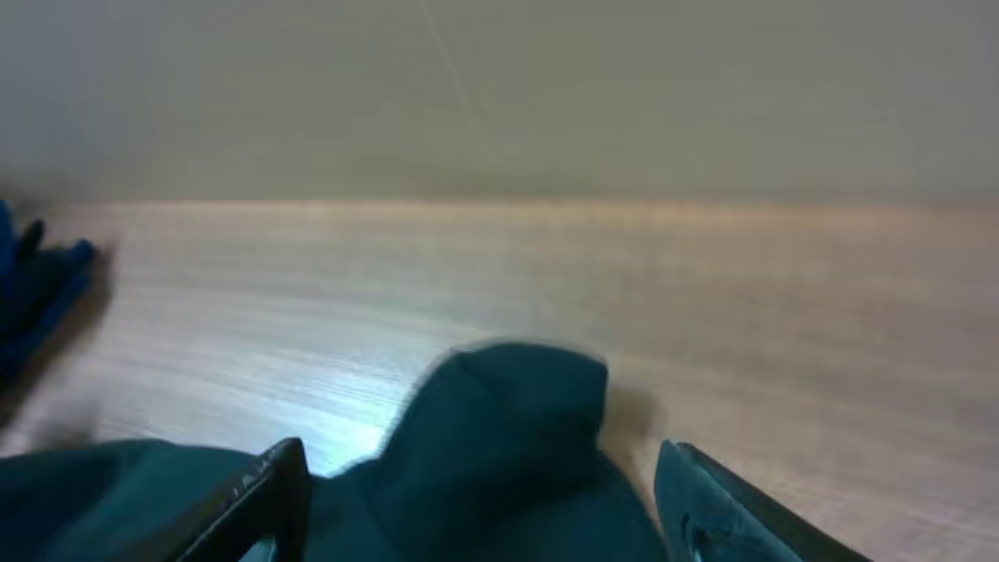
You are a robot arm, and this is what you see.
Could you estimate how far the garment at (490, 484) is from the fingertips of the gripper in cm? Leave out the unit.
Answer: 11.1
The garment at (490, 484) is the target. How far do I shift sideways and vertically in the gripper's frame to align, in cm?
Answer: left: 0.2, down: 8.3
